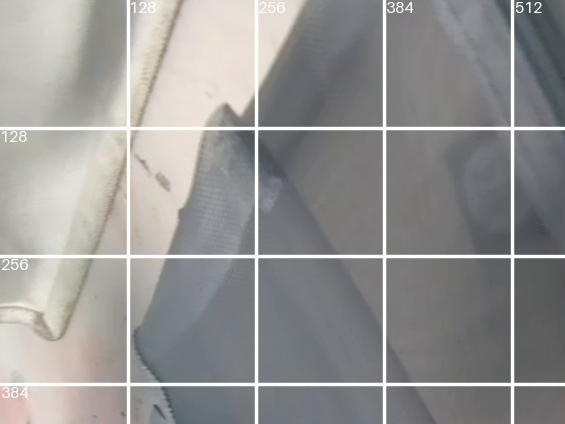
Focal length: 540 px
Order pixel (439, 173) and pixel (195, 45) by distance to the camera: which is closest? pixel (439, 173)
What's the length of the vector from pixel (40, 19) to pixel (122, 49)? 2.0 centimeters
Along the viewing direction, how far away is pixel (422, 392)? 11.8 centimeters
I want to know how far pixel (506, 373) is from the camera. 9.9 centimeters
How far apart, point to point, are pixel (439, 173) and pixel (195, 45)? 8.5 centimeters
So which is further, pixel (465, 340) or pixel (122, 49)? pixel (122, 49)
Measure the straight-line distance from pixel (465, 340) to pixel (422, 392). 1.9 centimeters
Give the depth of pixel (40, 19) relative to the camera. 15.9 centimeters
